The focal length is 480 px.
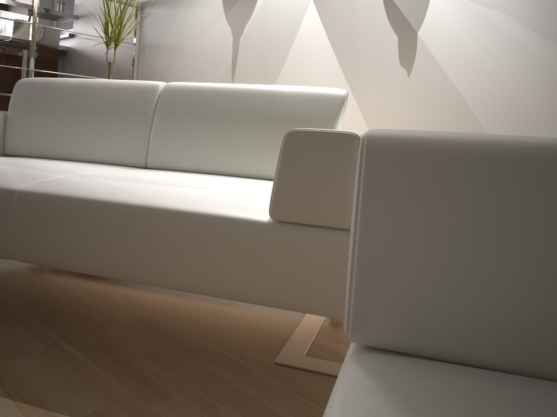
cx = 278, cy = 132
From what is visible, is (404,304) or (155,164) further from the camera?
(155,164)

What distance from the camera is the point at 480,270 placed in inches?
15.9

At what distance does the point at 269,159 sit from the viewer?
1.66 metres

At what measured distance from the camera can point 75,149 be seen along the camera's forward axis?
74.7 inches

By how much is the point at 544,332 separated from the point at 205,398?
0.82 metres

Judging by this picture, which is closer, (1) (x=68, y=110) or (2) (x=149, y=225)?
(2) (x=149, y=225)

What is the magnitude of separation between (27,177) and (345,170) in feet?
3.02

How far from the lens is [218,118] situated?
1751mm

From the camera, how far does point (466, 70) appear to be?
6.52 ft

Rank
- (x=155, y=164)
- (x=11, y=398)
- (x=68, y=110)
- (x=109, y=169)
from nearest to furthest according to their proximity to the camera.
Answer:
1. (x=11, y=398)
2. (x=109, y=169)
3. (x=155, y=164)
4. (x=68, y=110)

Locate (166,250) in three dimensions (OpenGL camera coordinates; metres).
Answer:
(-0.26, -0.27, -1.09)

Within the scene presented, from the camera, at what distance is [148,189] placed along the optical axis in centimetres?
124

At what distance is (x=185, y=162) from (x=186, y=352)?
72cm

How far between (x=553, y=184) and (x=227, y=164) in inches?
53.9

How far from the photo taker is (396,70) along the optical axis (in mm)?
2204

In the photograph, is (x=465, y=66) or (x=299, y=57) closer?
(x=465, y=66)

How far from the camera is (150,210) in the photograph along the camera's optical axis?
1114 mm

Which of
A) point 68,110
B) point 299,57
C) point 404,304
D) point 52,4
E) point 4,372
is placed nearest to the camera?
point 404,304

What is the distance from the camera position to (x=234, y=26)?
2966 millimetres

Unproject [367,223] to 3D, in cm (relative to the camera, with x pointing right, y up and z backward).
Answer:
(8, -8, -44)

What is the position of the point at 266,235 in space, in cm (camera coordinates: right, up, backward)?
(-3, -22, -102)

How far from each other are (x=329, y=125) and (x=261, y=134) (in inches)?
9.6

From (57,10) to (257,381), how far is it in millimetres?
4292
